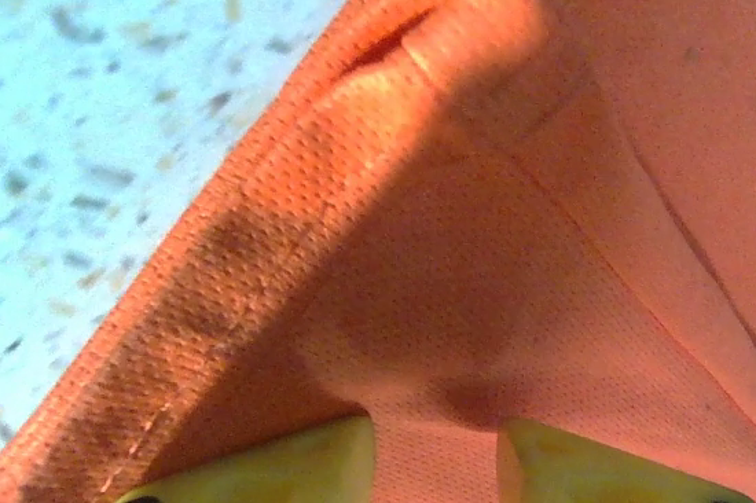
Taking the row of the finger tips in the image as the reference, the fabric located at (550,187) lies above it.
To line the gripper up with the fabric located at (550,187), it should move 2 cm to the right and 4 cm up.
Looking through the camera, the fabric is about 8 cm away.
